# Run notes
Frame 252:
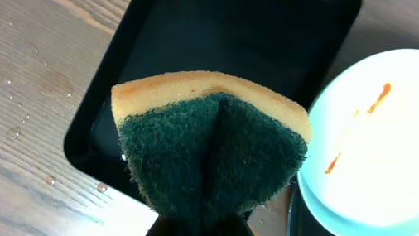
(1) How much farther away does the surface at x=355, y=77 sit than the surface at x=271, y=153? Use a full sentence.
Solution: The surface at x=355, y=77 sits deeper in the scene than the surface at x=271, y=153, by 0.168 meters.
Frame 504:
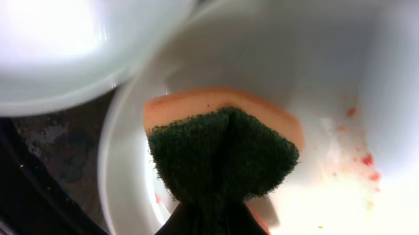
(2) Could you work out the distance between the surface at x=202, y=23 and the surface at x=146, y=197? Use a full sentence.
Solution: The actual distance between the surface at x=202, y=23 and the surface at x=146, y=197 is close to 0.090 meters.
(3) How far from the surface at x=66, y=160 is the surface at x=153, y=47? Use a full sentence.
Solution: The straight-line distance between the surface at x=153, y=47 and the surface at x=66, y=160 is 0.087 meters.
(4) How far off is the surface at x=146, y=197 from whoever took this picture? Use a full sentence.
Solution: The camera is separated from the surface at x=146, y=197 by 0.112 meters.
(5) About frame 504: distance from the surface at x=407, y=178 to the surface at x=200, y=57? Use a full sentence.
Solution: As the crow flies, the surface at x=407, y=178 to the surface at x=200, y=57 is 0.109 meters.
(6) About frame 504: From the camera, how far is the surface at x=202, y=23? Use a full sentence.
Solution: The surface at x=202, y=23 is at a depth of 0.085 meters.
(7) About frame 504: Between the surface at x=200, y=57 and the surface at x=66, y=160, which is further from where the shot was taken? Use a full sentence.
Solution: Checking the surface at x=66, y=160 against the surface at x=200, y=57, the farther from the camera turns out to be the surface at x=66, y=160.
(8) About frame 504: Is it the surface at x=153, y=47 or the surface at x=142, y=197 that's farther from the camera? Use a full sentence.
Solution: Depth comparison of the surface at x=153, y=47 and the surface at x=142, y=197: the farther is the surface at x=142, y=197.
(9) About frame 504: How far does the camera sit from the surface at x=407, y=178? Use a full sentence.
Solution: The camera sees the surface at x=407, y=178 at a depth of 0.096 meters.
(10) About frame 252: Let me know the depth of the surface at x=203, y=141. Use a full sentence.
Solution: The surface at x=203, y=141 sits 0.071 meters from the camera.
